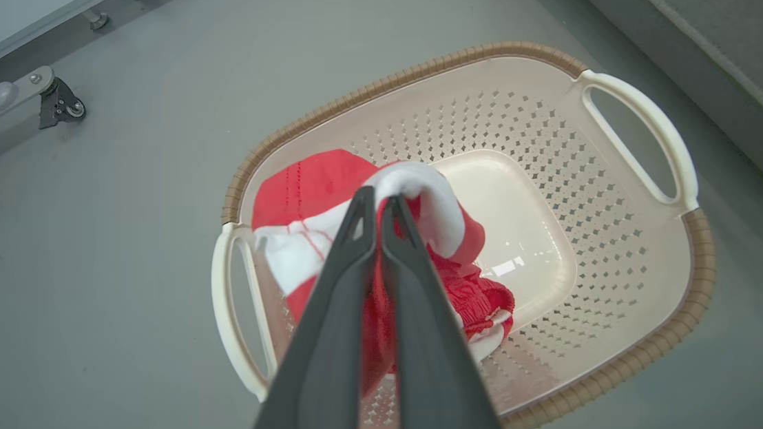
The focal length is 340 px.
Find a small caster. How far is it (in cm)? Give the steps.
Pixel: (63, 102)
Opposite edges: (53, 79), (62, 121)
Size in the image = sqrt((62 - 53)^2 + (121 - 79)^2) = 43 px
True size ≈ 6.1 cm
Depth = focal length * true size / size in the image = 340 * 6.1 / 43 = 48.2 cm
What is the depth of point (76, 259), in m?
0.45
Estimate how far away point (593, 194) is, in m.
0.29
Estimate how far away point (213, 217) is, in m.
0.44
